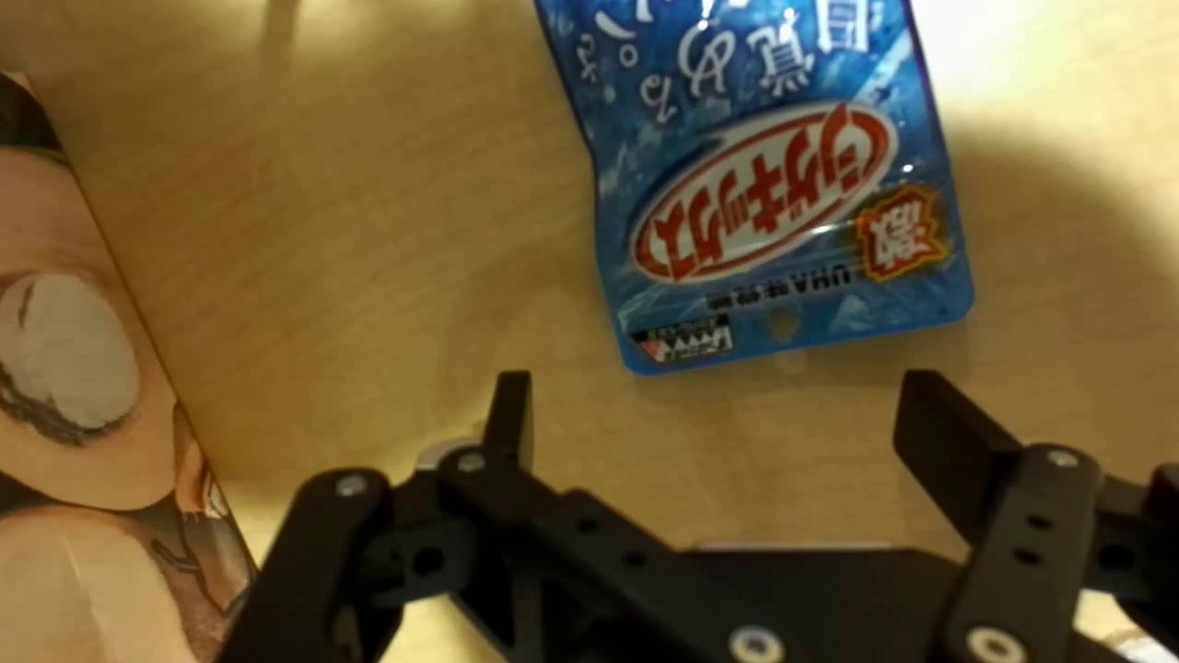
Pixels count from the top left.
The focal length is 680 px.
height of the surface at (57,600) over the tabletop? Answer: 62 mm.
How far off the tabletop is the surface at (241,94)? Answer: 0 mm.
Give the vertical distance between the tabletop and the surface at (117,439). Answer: 28 mm.
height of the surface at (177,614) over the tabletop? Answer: 34 mm.
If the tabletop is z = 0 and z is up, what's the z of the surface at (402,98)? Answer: 0 mm.
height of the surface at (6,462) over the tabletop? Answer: 57 mm.
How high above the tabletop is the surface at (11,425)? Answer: 52 mm.
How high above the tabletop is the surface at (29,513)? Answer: 58 mm.
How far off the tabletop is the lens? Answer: 178 mm.
